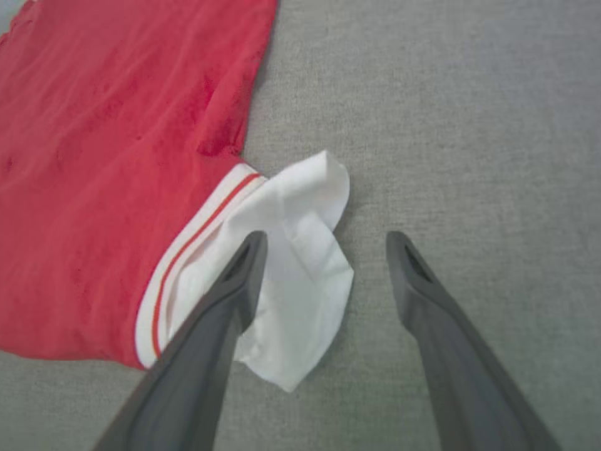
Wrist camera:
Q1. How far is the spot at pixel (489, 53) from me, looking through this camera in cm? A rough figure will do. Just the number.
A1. 16

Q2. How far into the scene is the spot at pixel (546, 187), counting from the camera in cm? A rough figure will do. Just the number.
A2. 13

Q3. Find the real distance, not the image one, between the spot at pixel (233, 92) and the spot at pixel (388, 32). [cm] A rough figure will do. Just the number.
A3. 10

